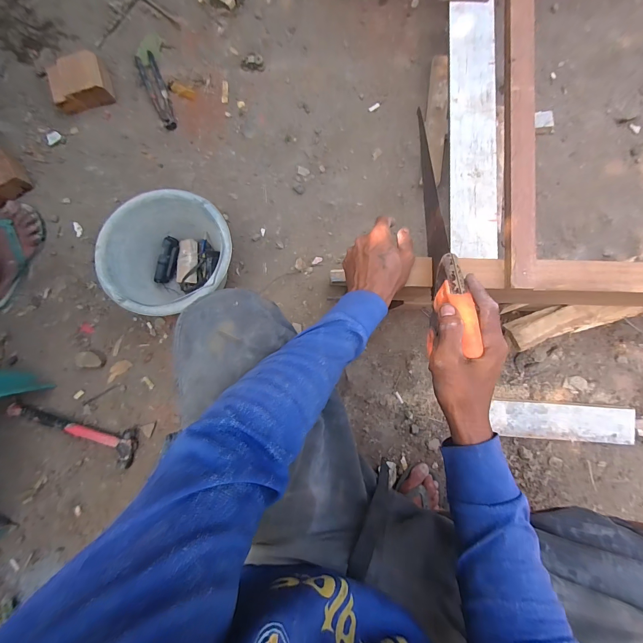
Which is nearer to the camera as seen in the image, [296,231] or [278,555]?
[278,555]

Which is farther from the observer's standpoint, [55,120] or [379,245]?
[55,120]

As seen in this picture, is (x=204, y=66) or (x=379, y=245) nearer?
(x=379, y=245)

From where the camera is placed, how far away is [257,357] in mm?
339

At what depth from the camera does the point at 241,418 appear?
260 mm

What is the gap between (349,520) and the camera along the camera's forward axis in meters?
0.446

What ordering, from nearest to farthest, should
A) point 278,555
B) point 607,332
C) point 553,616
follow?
point 553,616, point 278,555, point 607,332

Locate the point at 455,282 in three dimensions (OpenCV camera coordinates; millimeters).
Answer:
(161, -46, 367)

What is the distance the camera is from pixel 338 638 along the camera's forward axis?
249 mm

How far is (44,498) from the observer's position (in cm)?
70.3

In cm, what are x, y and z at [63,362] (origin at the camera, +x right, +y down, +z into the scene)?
(-61.8, 9.7, 73.3)

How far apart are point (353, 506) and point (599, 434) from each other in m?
0.592

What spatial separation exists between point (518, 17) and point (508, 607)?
2.366 feet

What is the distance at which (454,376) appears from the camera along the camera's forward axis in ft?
1.060

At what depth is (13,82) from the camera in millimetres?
753

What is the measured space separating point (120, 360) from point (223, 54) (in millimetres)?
787

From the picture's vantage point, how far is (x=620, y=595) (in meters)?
0.349

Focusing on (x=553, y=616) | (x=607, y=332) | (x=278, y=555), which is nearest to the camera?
(x=553, y=616)

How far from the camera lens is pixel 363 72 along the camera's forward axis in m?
0.742

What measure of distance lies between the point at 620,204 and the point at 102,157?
123.1 cm

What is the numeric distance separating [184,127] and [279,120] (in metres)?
0.233

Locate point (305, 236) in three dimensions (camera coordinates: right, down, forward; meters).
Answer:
(-0.040, -0.207, 0.748)

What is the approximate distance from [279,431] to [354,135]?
729mm
